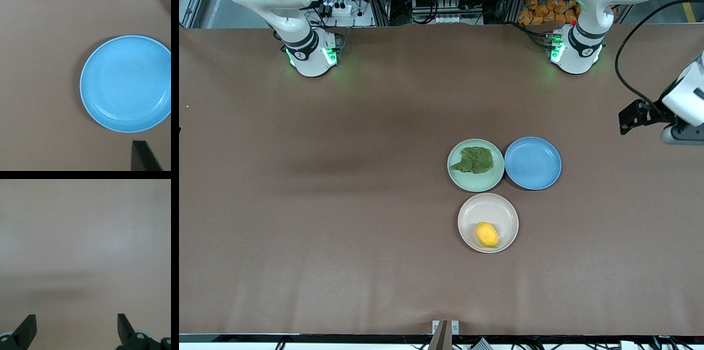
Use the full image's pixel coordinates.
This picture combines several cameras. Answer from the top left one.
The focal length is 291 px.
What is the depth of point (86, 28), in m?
0.570
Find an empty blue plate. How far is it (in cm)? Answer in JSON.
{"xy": [130, 83], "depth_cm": 57.9}
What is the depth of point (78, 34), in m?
0.572
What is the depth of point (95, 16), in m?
0.565
